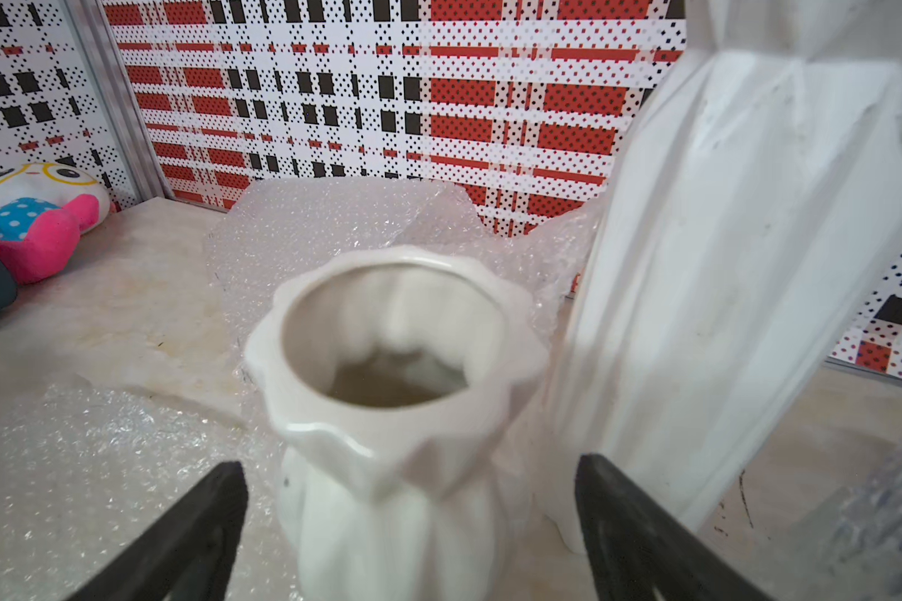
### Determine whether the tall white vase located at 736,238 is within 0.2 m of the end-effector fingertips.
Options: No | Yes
Yes

